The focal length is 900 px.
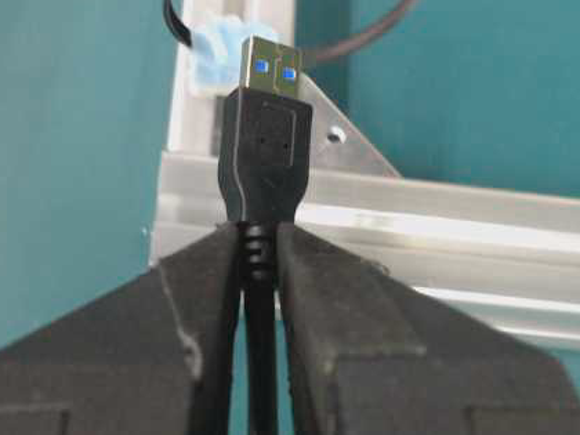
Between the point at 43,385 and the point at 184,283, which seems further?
the point at 184,283

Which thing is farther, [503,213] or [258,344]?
[503,213]

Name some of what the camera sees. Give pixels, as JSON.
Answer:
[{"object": "wire", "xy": [261, 163]}]

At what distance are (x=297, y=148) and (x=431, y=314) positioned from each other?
0.251 ft

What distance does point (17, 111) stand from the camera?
24.0 cm

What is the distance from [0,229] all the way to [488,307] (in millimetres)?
121

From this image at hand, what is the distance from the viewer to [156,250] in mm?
207

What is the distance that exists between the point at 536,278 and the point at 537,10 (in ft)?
0.34

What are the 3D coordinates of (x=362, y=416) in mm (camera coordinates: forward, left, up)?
(73, -6, -16)

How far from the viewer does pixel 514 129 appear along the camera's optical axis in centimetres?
26.0

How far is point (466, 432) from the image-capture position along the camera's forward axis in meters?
0.07

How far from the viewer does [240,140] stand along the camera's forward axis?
16.3 cm

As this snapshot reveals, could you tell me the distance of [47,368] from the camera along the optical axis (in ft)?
0.25

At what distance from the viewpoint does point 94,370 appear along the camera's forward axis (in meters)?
0.08

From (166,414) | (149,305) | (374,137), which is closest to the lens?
(166,414)

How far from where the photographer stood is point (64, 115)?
0.24m

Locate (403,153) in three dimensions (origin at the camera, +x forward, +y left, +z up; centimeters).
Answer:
(25.1, -3.2, 1.8)

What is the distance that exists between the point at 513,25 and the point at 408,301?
0.20m
